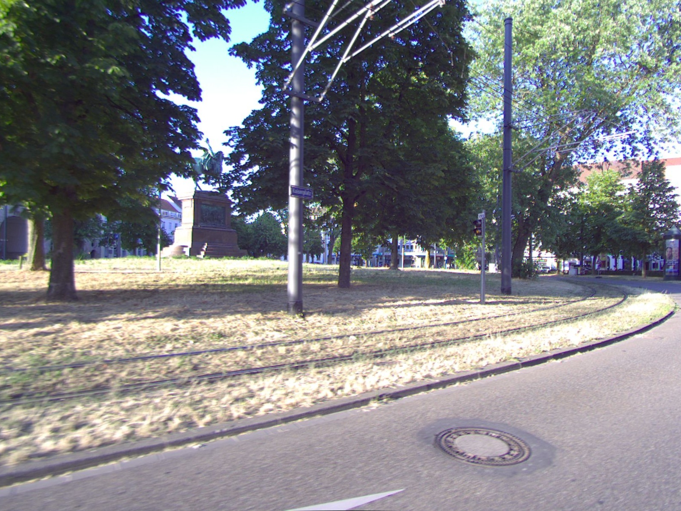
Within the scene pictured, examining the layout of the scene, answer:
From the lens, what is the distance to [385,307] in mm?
11379

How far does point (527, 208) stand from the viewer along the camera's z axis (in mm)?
26130

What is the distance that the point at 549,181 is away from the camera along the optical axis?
2833 cm

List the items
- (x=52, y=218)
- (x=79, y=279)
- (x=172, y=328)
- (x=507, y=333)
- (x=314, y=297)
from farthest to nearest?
(x=79, y=279) > (x=314, y=297) > (x=52, y=218) > (x=507, y=333) > (x=172, y=328)

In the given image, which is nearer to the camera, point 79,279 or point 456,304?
point 456,304

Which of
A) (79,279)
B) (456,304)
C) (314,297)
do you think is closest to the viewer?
(314,297)

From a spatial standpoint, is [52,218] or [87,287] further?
[87,287]

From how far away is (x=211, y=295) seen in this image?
11.9 meters

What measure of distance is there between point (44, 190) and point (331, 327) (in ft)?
23.9

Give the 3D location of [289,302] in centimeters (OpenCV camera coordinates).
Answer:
(-120, 109, 994)

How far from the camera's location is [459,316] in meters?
11.6

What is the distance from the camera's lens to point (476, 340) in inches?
308

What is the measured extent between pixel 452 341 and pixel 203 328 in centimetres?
480

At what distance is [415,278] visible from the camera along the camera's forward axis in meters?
21.7

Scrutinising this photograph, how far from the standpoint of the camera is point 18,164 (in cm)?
930

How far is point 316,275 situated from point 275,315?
33.5ft

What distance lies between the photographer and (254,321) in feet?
29.5

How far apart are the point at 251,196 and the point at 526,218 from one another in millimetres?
21316

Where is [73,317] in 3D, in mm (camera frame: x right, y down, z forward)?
(-5382, 1205, 8531)

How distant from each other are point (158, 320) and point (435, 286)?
11910mm

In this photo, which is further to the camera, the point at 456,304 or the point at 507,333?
the point at 456,304

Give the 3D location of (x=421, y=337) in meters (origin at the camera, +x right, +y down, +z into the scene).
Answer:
(1.57, 1.54, 8.11)

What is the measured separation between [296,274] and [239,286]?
4.46 m
